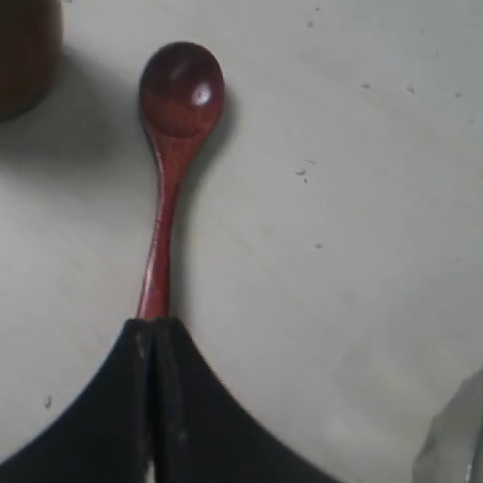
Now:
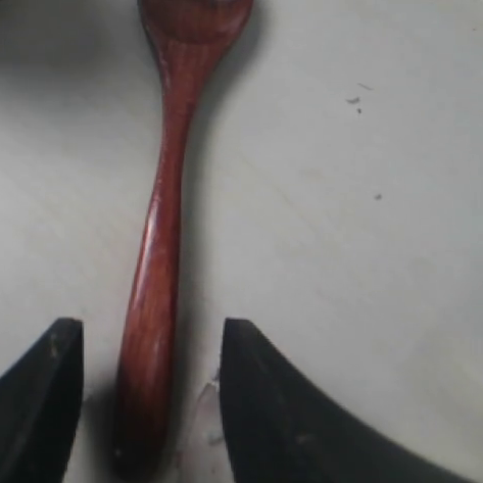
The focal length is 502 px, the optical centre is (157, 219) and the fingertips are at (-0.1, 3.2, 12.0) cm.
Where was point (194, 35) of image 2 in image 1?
[179, 131]
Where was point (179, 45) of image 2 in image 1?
[168, 139]
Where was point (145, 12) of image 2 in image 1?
[144, 117]
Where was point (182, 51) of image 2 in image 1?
[170, 144]
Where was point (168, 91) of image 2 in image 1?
[161, 174]
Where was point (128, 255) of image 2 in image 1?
[132, 297]
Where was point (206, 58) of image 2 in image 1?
[189, 149]
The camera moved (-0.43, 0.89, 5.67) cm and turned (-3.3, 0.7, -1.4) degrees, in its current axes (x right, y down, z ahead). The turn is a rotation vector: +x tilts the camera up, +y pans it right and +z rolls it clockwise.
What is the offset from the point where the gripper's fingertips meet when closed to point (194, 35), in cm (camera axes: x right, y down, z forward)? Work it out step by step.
Same point in image 1: (179, 131)
Lens distortion: small
With the camera's turn undone = (179, 131) rotated by (3.3, -0.7, 1.4) degrees = (176, 101)
Shift in y = 101 - 35 = 66 px
Pixels from centre = 101 - 219 = -118 px
Depth = (focal length * move down - pixels from centre * move ahead) / shift = (502 * 0.89 - (-118) * 5.67) / 66 = (446.78 - (-669.06)) / 66 = 1115.84 / 66 = 16.9 cm
Right of the camera = (x - centre x) * depth / focal length = (194 - 157) * 16.9 / 502 = 1.2 cm
Down from the camera = (y - centre y) * depth / focal length = (35 - 219) * 16.9 / 502 = -6.2 cm
Offset = (right, down, depth) - fingertips = (1.2, -6.2, 16.9) - (-0.1, 3.2, 12.0) = (1.3, -9.4, 4.9) cm
Is that point where the fingertips would close? no
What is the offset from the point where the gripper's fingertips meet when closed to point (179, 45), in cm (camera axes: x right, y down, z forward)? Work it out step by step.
Same point in image 1: (168, 139)
Lens distortion: small
With the camera's turn undone = (168, 139) rotated by (3.3, -0.7, 1.4) degrees = (164, 109)
Shift in y = 109 - 45 = 64 px
Pixels from centre = 109 - 219 = -110 px
Depth = (focal length * move down - pixels from centre * move ahead) / shift = (502 * 0.89 - (-110) * 5.67) / 64 = (446.78 - (-623.7)) / 64 = 1070.48 / 64 = 16.7 cm
Right of the camera = (x - centre x) * depth / focal length = (179 - 157) * 16.7 / 502 = 0.7 cm
Down from the camera = (y - centre y) * depth / focal length = (45 - 219) * 16.7 / 502 = -5.8 cm
Offset = (right, down, depth) - fingertips = (0.7, -5.8, 16.7) - (-0.1, 3.2, 12.0) = (0.8, -9.0, 4.7) cm
Is that point where the fingertips would close? no
